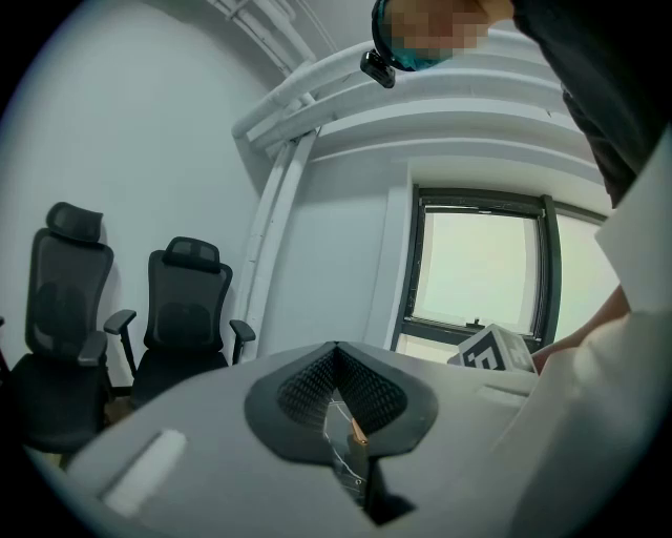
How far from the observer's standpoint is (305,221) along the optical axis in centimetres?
103.4

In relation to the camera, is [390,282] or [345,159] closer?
[390,282]

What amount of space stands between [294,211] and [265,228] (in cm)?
30.4

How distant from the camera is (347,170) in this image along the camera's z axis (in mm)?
940

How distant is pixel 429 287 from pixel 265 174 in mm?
1558

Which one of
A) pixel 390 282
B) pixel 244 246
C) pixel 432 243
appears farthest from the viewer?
pixel 244 246

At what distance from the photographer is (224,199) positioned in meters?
0.963

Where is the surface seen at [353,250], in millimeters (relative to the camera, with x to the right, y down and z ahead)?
(92, -81, 818)

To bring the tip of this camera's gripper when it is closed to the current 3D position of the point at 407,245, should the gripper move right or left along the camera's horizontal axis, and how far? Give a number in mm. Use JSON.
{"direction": "right", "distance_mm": 415}

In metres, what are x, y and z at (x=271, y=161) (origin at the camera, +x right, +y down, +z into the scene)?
(-0.589, -0.964, 1.239)

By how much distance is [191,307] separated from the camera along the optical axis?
2.444 ft

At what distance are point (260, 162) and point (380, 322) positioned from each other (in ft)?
4.962

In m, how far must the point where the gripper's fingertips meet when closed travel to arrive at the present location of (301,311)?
0.857

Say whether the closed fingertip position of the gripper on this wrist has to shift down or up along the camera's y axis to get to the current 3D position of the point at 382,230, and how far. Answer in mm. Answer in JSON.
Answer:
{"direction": "up", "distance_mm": 230}

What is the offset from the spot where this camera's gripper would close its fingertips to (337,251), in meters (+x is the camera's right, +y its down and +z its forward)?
(0.003, -0.133, 0.755)

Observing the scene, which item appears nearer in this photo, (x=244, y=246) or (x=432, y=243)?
(x=432, y=243)

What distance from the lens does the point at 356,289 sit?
770 millimetres

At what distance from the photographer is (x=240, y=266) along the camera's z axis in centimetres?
114.1

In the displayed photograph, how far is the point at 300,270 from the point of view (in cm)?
97.2

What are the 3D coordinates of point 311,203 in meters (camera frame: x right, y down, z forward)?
(-0.167, -0.433, 1.038)

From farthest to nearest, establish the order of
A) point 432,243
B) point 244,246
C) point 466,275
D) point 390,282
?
point 244,246 > point 432,243 > point 466,275 > point 390,282

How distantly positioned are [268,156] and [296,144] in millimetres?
433

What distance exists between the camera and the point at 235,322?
75.0cm

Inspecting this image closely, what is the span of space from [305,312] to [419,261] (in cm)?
75.5

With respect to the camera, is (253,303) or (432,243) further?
(432,243)

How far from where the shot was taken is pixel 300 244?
3.325 ft

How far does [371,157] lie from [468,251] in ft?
2.771
